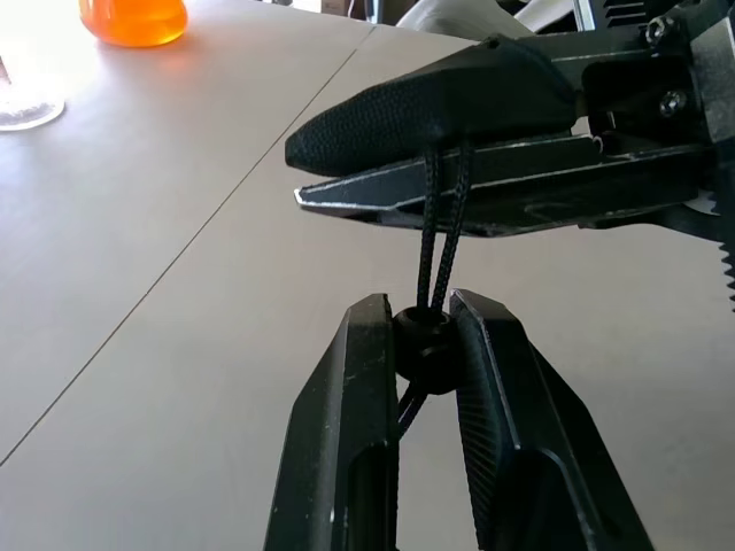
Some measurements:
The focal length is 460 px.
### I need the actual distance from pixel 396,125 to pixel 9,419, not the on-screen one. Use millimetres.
188 mm

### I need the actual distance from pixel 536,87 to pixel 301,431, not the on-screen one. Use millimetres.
72 mm

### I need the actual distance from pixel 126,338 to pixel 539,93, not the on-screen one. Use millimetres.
196 mm

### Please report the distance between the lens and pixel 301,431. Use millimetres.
65 mm

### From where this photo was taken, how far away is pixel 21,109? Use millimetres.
316 mm

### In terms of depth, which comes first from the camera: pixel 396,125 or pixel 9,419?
Pixel 396,125

